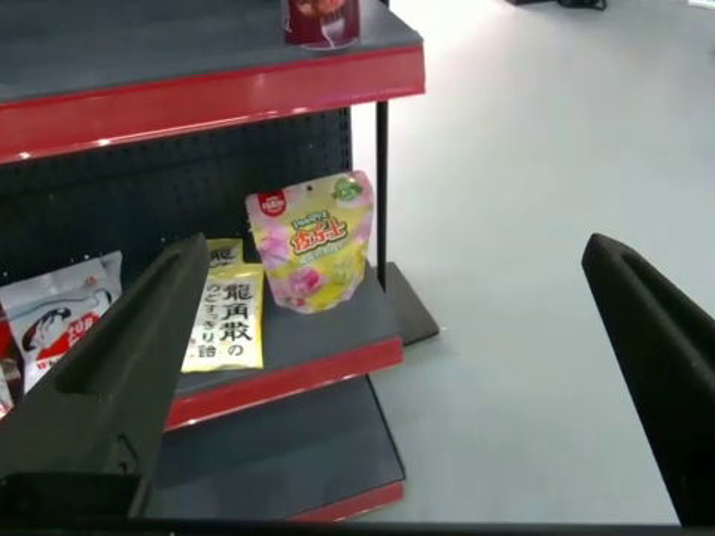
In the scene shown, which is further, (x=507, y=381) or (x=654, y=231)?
(x=654, y=231)

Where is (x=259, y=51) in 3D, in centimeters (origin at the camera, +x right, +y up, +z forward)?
(-8.0, 17.9, 40.5)

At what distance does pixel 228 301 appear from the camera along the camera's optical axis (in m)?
0.736

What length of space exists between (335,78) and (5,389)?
58.8 cm

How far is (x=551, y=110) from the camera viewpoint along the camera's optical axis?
2200mm

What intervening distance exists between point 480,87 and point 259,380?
2.082 meters

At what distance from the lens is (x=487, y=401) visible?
1.227 m

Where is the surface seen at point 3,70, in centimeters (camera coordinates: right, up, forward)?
(-28.2, 15.8, 39.1)

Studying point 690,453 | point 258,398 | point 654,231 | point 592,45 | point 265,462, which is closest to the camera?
point 690,453

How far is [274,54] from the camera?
399 mm

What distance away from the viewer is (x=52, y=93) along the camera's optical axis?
14.04 inches

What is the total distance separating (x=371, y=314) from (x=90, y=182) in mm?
465

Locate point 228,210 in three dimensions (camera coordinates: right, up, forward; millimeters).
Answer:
(-218, 97, 836)

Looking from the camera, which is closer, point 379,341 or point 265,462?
point 379,341

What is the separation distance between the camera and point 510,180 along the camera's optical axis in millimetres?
1857

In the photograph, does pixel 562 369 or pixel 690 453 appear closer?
pixel 690 453

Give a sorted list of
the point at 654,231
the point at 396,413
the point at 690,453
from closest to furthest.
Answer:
the point at 690,453 → the point at 396,413 → the point at 654,231

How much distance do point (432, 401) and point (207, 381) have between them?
706mm

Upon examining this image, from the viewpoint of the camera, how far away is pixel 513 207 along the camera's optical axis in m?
1.760

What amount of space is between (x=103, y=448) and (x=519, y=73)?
2.722 metres

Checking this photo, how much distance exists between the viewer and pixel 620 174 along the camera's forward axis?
1911 mm

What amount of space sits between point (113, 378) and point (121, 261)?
0.828 metres

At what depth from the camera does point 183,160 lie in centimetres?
75.3
